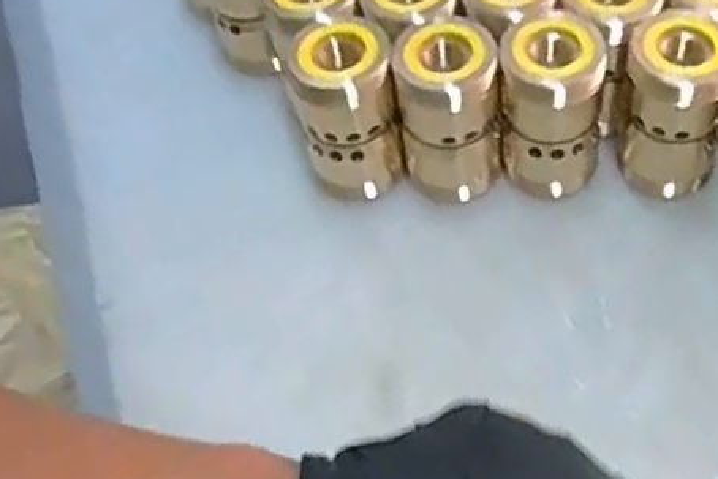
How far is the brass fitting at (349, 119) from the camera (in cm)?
39.9
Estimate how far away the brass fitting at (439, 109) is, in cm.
39.5
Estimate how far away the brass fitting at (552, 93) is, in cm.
39.5
